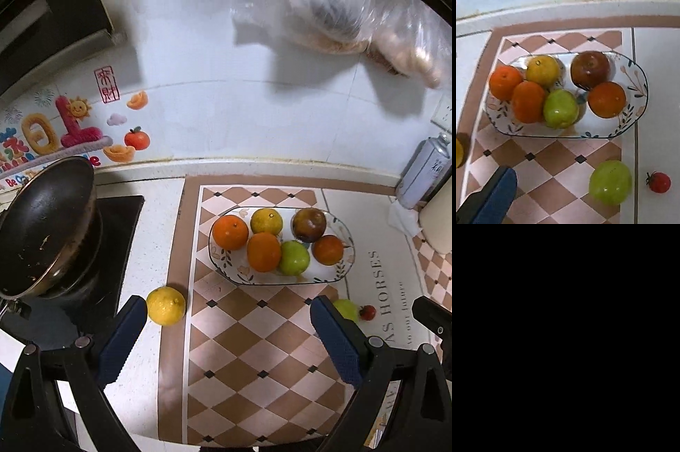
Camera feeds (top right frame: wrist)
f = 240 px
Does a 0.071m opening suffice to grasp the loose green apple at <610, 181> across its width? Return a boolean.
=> True
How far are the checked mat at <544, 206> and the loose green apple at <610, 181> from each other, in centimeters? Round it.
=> 12cm.
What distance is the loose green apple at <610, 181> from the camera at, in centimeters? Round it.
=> 28cm.
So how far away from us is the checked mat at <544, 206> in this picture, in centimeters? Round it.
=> 32cm.
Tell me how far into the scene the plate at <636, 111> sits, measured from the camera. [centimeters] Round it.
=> 36cm.
